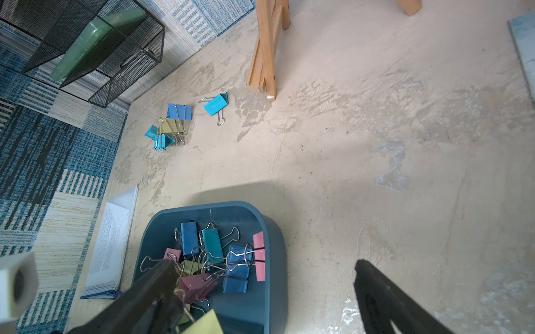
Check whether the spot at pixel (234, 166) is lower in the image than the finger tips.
no
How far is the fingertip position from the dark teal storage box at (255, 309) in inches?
7.5
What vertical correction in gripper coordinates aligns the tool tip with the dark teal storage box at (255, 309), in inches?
down: 6.8
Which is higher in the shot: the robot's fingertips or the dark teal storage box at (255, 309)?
the robot's fingertips
